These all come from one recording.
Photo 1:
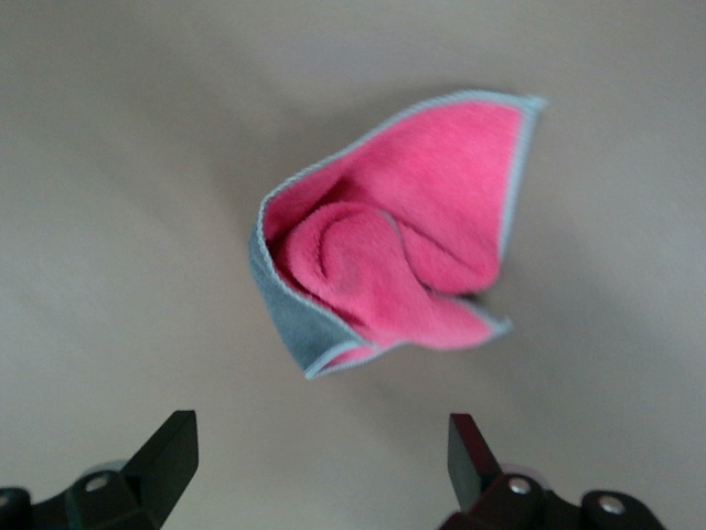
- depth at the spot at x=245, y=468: 34.1 cm
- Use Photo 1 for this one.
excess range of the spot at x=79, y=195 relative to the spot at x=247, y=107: 4.3 cm
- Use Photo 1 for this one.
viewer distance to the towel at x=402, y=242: 22.3 cm
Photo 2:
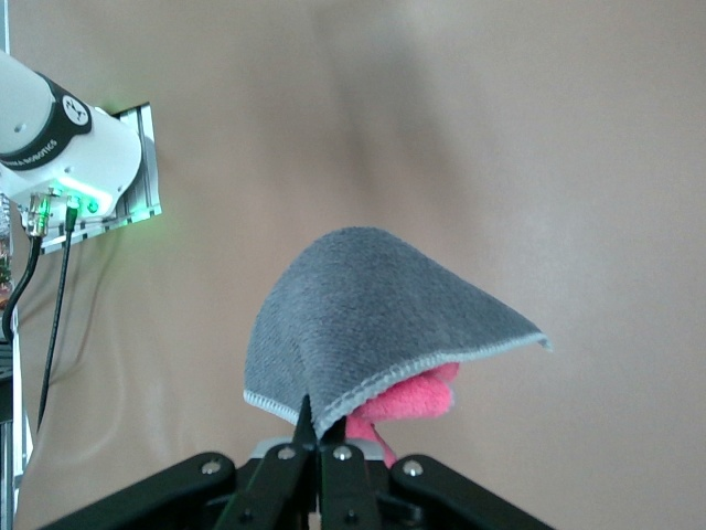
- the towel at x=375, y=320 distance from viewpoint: 15.6 cm
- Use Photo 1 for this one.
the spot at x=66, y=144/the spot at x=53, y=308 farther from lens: the spot at x=53, y=308
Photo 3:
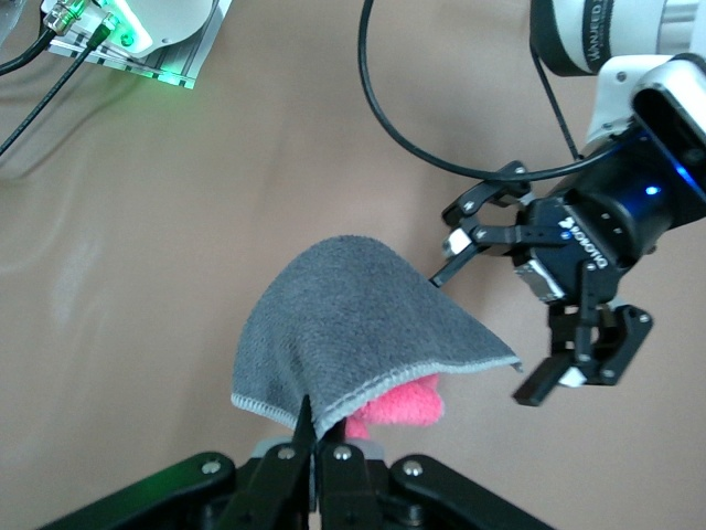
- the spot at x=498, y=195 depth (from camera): 32.5 cm
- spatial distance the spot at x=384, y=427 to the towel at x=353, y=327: 36.8 cm
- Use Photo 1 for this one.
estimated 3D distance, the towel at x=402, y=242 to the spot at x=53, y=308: 27.3 cm
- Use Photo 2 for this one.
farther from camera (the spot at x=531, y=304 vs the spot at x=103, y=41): the spot at x=103, y=41
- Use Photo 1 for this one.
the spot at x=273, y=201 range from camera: 19.4 cm
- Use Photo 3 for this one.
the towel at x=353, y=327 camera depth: 16.1 cm
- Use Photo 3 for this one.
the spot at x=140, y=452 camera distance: 47.4 cm
